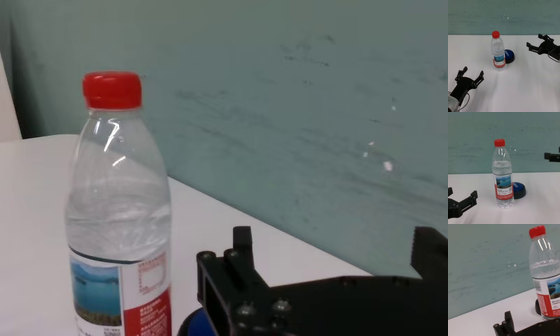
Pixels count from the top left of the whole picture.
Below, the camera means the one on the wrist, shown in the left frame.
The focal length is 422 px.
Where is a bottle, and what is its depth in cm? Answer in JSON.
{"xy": [118, 223], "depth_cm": 24.1}
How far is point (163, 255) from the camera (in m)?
0.26
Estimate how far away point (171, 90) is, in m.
0.67
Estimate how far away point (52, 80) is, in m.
1.01
